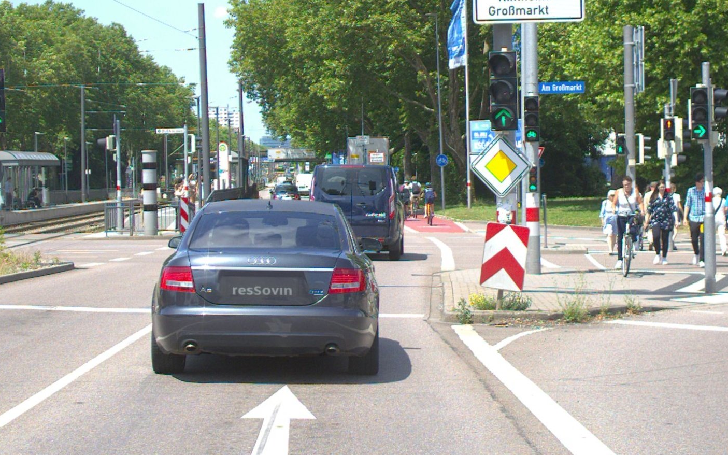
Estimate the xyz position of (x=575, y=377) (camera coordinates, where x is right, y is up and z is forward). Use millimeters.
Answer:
(1730, -1218, 14549)

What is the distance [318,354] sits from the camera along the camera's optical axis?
13.3 m

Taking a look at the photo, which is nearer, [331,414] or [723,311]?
[331,414]

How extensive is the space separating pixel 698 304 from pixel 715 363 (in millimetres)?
8419

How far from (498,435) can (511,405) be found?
4.82 ft

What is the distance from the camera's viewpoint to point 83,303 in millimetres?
22126

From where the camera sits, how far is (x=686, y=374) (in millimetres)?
15177

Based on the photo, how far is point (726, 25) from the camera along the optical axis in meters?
64.1

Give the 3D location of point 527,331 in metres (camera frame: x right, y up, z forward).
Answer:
(1.82, -1.15, 19.82)

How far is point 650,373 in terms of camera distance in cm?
1517

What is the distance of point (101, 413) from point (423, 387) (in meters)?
2.88

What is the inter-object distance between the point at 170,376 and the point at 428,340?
15.6 feet

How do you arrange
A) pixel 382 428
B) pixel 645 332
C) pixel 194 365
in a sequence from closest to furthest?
pixel 382 428 → pixel 194 365 → pixel 645 332

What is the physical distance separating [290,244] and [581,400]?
2.70 metres

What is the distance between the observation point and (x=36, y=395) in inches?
500

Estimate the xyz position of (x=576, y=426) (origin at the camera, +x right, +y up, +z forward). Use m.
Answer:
(1.36, -1.26, 11.41)

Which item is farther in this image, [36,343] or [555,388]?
[36,343]

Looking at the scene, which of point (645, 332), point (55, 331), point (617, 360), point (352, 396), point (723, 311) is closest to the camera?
point (352, 396)

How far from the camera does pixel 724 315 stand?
73.5 feet

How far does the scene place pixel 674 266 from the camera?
114ft

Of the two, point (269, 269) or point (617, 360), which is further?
point (617, 360)

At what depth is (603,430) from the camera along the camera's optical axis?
1119 cm

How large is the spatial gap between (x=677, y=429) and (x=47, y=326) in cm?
917
